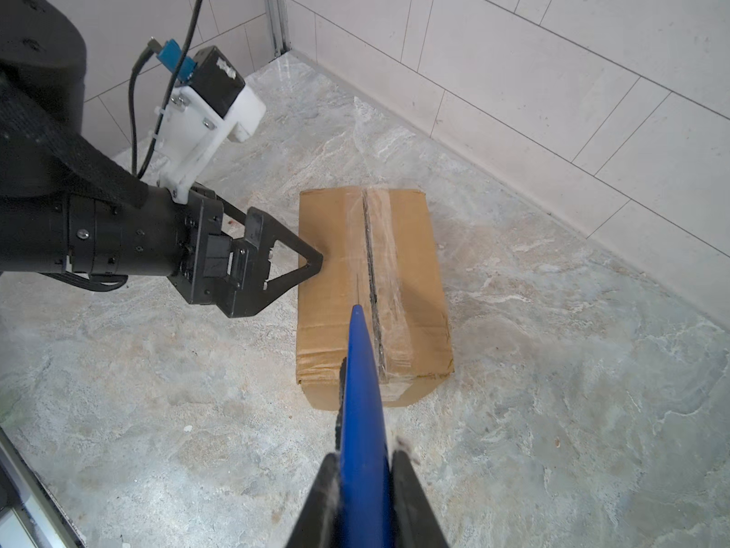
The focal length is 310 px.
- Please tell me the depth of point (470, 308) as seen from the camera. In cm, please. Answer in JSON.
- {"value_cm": 44.6}
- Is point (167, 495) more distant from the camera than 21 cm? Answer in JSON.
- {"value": true}
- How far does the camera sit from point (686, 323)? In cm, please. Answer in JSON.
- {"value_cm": 46.7}
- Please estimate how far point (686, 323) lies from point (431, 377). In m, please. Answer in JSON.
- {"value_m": 0.491}
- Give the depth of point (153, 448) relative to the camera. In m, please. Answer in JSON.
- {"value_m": 0.331}
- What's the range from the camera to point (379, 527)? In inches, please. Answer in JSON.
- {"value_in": 2.5}
